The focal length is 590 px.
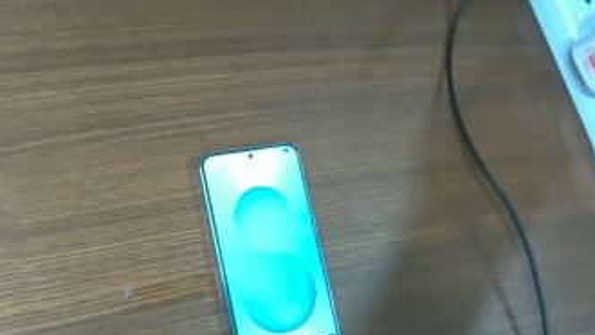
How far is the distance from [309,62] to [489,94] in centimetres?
16.1

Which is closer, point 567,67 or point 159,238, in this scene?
point 159,238

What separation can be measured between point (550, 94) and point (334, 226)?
24.6cm

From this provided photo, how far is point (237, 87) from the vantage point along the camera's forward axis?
0.40m

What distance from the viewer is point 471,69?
0.50 meters

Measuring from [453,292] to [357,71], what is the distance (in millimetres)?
178

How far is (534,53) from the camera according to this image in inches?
20.94

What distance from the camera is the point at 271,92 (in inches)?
16.31

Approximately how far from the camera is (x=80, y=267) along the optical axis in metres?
0.33

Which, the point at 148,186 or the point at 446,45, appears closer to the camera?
the point at 148,186

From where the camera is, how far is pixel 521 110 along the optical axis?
0.51m

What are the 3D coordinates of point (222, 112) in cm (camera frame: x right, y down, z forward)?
(-5.2, -3.7, 39.5)

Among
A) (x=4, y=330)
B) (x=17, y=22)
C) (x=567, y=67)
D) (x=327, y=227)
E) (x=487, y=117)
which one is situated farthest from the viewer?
(x=567, y=67)

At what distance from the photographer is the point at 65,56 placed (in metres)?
0.36

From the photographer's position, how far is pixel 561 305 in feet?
1.56

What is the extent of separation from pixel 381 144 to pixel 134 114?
18.2 centimetres

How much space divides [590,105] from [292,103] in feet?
0.88

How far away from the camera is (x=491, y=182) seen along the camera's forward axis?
18.77 inches

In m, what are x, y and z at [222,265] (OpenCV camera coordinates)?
(-0.048, 0.062, 0.364)

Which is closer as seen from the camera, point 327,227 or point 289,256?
point 289,256

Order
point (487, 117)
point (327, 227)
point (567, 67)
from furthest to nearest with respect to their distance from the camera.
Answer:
point (567, 67) → point (487, 117) → point (327, 227)

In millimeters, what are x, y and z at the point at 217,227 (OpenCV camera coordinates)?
(-52, 38, 367)

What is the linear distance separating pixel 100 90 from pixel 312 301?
7.58 inches
